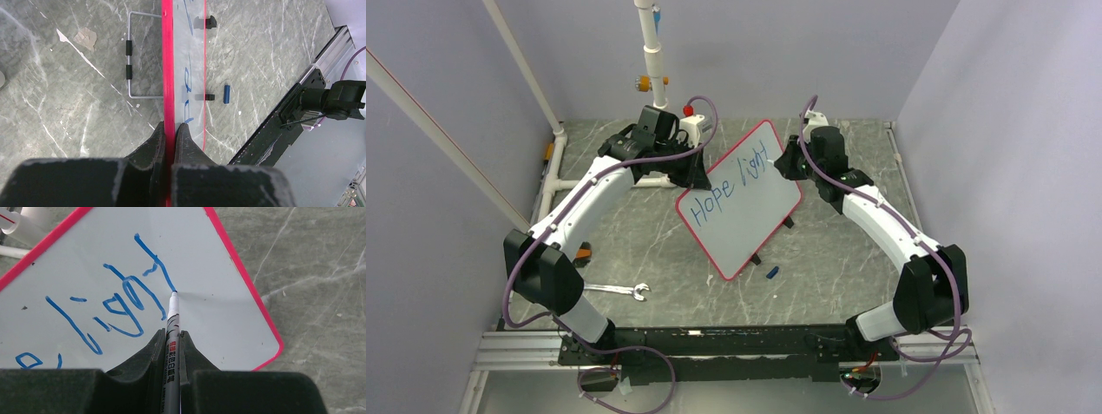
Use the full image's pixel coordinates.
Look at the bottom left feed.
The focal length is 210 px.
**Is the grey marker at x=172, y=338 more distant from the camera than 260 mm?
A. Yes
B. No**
B

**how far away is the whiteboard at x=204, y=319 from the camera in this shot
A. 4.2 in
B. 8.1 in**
B

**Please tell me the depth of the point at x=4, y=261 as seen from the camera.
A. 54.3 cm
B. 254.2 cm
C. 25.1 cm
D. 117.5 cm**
A

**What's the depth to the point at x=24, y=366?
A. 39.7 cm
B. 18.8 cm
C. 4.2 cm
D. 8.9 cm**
B

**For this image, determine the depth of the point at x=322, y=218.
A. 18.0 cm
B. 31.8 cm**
B

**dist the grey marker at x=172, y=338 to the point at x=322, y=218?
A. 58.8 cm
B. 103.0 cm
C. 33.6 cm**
C

